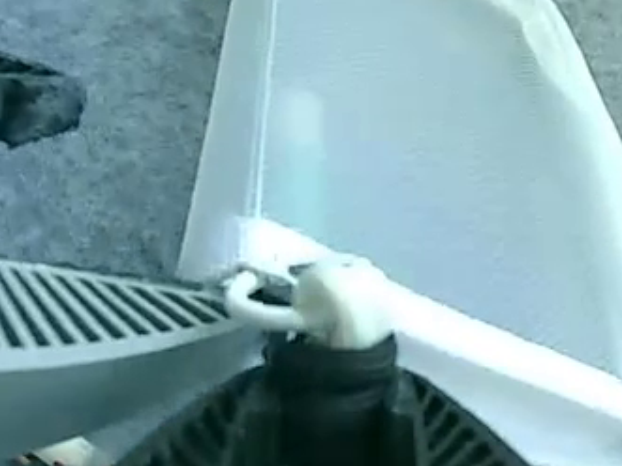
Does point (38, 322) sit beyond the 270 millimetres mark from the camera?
No
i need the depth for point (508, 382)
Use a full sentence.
From where the picture was taken, point (508, 382) is about 168 millimetres away.
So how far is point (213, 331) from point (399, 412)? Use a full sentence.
Point (399, 412) lies at a distance from point (213, 331) of about 35 millimetres.
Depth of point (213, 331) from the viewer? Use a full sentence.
The distance from the camera to point (213, 331) is 132 millimetres.
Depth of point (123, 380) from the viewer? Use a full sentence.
Point (123, 380) is at a depth of 120 millimetres.
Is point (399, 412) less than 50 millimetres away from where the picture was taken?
No
